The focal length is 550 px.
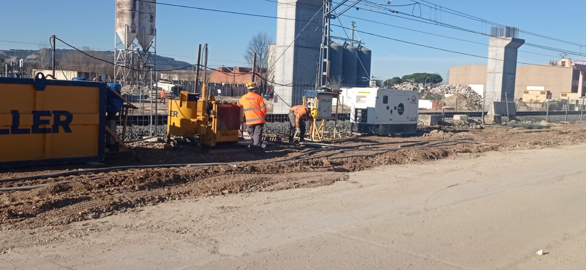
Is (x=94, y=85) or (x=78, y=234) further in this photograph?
(x=94, y=85)

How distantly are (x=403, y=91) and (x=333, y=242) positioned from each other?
19.3m

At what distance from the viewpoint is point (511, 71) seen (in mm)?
55518

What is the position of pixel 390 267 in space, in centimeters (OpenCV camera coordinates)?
(111, 150, 620)

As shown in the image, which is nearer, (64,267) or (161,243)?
(64,267)

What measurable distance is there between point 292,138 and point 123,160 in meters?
6.92

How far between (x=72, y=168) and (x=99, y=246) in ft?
15.9

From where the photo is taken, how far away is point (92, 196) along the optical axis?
8799mm

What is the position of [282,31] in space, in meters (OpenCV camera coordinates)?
(-0.60, -6.00, 31.53)

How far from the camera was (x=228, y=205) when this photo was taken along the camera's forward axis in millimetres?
9047

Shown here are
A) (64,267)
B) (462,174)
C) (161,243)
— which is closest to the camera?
(64,267)

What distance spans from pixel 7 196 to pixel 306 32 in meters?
24.6

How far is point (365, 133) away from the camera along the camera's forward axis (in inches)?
951

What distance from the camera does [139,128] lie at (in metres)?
18.2

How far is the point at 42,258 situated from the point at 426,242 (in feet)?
15.4

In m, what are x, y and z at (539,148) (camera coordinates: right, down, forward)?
(9.46, 0.53, 20.77)

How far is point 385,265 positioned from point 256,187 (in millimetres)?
4689

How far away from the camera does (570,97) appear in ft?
247

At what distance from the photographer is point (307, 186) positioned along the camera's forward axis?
11.0 metres

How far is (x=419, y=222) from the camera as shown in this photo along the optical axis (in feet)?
27.6

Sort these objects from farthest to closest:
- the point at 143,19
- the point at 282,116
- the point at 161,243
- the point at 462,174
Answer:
the point at 143,19 → the point at 282,116 → the point at 462,174 → the point at 161,243

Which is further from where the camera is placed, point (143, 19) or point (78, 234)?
point (143, 19)

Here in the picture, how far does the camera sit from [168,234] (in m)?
7.21
